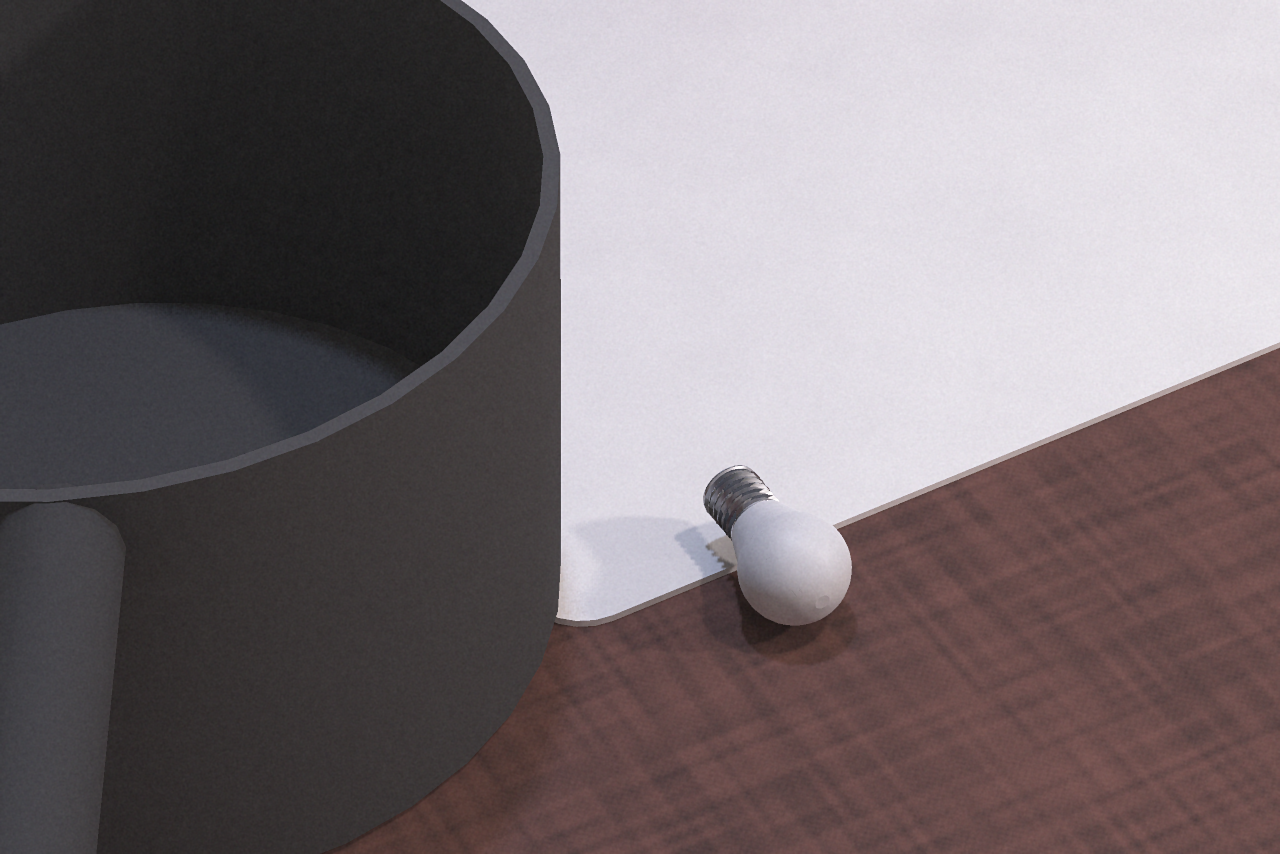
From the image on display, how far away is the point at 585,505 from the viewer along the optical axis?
79.8cm

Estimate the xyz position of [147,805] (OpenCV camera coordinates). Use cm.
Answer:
(-8.4, 6.4, 70.6)

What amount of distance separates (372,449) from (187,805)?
7.6 cm

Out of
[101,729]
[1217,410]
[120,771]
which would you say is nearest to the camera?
[101,729]

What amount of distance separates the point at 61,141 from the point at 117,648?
16.5cm

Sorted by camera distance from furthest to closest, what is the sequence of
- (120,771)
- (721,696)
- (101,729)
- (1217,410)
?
(1217,410)
(721,696)
(120,771)
(101,729)

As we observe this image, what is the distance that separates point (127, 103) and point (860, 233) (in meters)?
0.156

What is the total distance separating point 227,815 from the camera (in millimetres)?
713

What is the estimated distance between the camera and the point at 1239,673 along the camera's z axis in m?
0.762

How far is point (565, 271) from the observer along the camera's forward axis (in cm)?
85.4

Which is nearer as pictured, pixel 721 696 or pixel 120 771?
pixel 120 771

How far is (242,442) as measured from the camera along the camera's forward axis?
2.650 feet

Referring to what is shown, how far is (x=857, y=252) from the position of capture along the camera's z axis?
857 millimetres

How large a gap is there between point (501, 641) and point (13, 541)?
11.7cm

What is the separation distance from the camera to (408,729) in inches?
28.52

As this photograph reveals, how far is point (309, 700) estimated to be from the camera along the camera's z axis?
0.704 meters

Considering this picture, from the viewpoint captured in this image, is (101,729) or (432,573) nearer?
(101,729)

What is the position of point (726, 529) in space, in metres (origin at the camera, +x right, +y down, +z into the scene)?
(0.016, 0.019, 0.778)

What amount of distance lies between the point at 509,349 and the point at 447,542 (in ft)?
0.115

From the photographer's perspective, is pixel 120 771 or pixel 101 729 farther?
pixel 120 771

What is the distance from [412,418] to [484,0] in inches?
10.43

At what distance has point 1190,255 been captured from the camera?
2.803ft

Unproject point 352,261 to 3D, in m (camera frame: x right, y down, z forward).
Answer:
(-0.057, -0.033, 0.821)
